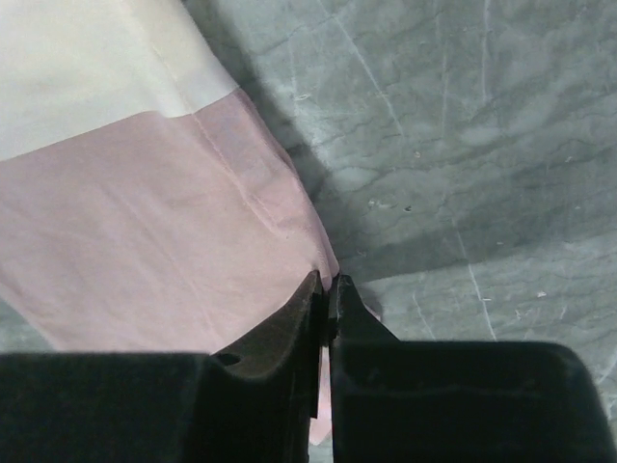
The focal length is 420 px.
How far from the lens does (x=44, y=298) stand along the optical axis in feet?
0.680

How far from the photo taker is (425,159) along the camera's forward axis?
0.387 feet

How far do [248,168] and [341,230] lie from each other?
3.7 centimetres

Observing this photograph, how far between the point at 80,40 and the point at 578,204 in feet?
0.488

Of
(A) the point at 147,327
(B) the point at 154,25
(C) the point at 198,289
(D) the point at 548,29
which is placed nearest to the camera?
(D) the point at 548,29

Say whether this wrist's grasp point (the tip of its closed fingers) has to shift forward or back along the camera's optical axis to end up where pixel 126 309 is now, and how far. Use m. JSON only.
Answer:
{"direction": "forward", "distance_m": 0.048}

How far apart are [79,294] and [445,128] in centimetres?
17.5

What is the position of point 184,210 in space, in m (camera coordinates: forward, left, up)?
(0.150, 0.043, 0.007)

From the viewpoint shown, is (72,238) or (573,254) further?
(72,238)

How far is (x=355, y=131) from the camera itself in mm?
119

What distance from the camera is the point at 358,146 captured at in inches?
4.77

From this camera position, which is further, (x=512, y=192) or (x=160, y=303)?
(x=160, y=303)

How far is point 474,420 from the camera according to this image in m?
0.030

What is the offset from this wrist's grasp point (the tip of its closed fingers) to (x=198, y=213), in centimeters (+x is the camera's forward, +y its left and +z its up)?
(0.1, 4.7, 2.4)

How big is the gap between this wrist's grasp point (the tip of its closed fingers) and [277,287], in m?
0.024

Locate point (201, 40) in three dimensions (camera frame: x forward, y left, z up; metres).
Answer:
(0.113, 0.028, 0.051)

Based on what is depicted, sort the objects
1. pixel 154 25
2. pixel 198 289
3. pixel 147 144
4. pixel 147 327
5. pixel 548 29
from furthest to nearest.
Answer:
pixel 147 327, pixel 198 289, pixel 147 144, pixel 154 25, pixel 548 29

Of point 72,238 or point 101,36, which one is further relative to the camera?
point 72,238

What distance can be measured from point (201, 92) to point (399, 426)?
4.40 inches

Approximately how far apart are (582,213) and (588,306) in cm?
3.9

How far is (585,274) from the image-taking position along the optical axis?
0.417ft

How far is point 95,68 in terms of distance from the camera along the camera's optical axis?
0.126 m

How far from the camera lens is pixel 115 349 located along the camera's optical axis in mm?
219

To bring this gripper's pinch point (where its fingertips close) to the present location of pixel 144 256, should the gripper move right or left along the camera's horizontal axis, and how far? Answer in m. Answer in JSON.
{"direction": "left", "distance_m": 0.073}

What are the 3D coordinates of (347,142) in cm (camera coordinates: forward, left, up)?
(12.1, -1.2, 2.6)

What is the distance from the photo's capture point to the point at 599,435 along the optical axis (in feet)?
0.092

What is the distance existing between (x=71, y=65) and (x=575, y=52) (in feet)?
0.446
